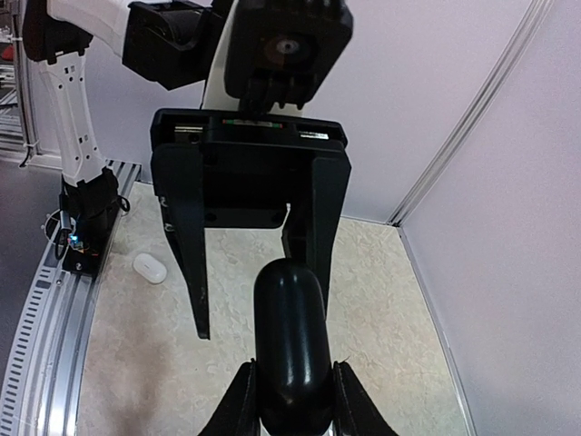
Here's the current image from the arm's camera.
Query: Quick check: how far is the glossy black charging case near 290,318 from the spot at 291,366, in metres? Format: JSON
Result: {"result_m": 0.015}
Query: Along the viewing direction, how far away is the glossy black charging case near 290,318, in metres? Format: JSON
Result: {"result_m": 0.092}
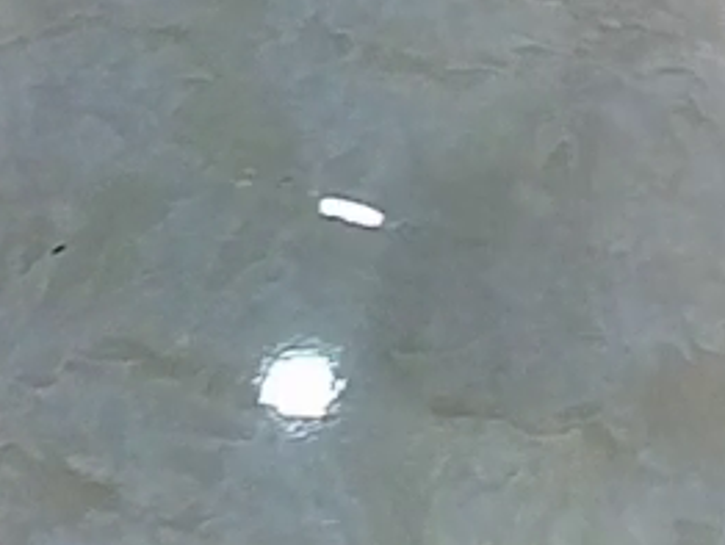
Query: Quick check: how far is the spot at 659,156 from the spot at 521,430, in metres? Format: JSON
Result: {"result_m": 0.120}
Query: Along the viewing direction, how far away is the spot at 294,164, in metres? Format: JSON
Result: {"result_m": 0.348}
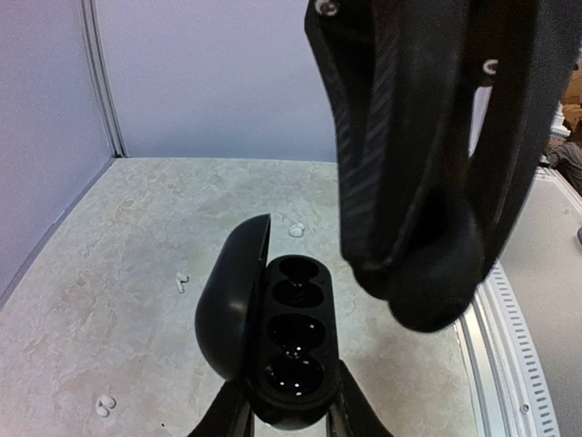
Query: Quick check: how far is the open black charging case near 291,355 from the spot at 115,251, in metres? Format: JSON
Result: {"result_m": 0.490}
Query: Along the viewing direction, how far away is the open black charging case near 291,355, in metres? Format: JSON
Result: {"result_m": 0.072}
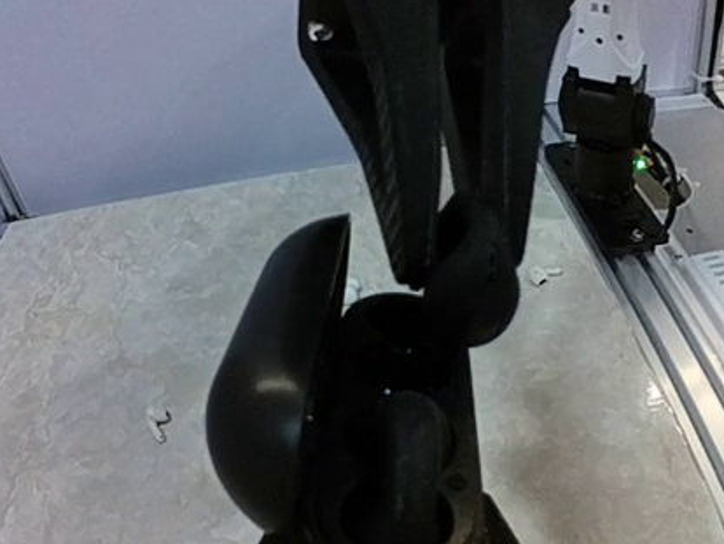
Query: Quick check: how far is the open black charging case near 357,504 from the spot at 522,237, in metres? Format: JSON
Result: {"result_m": 0.052}
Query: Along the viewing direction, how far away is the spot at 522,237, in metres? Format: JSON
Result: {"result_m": 0.099}
